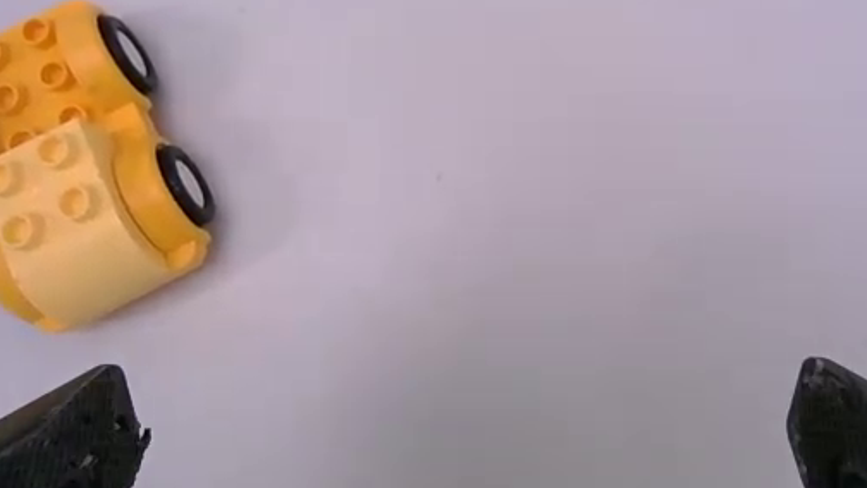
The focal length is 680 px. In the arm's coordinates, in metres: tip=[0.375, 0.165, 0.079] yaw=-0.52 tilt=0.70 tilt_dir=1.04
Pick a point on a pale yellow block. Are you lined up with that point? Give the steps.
Pale yellow block: pixel (81, 231)
Going straight down, the gripper lands at: (463, 358)
Error right in the picture ≈ -0.101 m
Error up in the picture ≈ 0.036 m
Picture right, in the arm's axes = (cos(yaw), sin(yaw)) = (cos(-0.52), sin(-0.52)) = (0.868, -0.497)
Picture up, in the arm's axes = (-sin(yaw), cos(yaw)) = (0.497, 0.868)
Move = error right · picture right + error up · picture up = -0.101 · (0.868, -0.497) + 0.036 · (0.497, 0.868) = (-0.070, 0.081) m
Goal = tip + move = (0.375, 0.165) + (-0.070, 0.081) = (0.305, 0.246) m
Length of the move = √((-0.070)² + 0.081²) = 0.107 m
Lined up (within 0.02 m)? 0.107 ≥ 0.02, so no
